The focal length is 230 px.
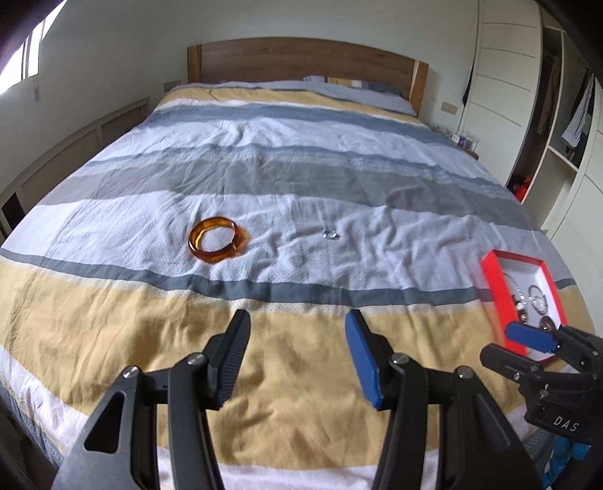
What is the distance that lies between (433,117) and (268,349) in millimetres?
2184

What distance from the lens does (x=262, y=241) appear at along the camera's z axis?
30.6cm

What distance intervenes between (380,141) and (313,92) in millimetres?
765

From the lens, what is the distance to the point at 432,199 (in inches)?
17.02

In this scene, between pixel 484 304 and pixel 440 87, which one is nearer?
pixel 484 304

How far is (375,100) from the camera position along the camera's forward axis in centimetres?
118.2

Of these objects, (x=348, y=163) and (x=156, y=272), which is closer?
(x=156, y=272)

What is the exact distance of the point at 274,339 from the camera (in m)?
0.215

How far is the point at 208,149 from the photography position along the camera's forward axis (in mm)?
533

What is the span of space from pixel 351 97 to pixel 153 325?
1.510m

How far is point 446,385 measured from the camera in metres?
0.062

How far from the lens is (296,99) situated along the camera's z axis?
1.077 m

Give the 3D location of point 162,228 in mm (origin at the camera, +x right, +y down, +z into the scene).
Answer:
(-205, -38, 304)

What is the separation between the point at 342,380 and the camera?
19.0 cm

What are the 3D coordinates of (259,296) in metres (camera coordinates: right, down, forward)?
(-0.043, 0.047, 0.249)

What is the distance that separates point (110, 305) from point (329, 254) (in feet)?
0.955

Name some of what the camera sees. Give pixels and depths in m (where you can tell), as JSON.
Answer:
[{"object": "wide bed", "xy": [286, 181], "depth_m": 0.421}, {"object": "wooden headboard", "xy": [301, 60], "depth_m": 1.233}, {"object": "pale wall", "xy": [124, 48]}]

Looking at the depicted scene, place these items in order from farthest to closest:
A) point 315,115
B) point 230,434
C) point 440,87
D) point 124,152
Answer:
point 440,87 → point 315,115 → point 124,152 → point 230,434
